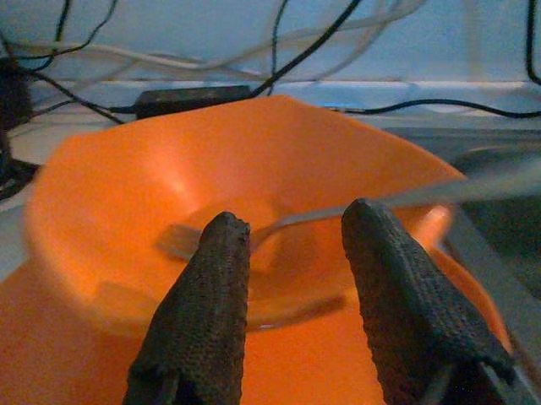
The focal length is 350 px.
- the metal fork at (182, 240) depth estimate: 7.9 inches
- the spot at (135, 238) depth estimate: 7.3 inches
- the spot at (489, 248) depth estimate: 8.5 inches
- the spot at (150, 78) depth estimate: 16.0 inches
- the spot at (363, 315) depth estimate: 3.3 inches
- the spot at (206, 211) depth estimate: 8.7 inches
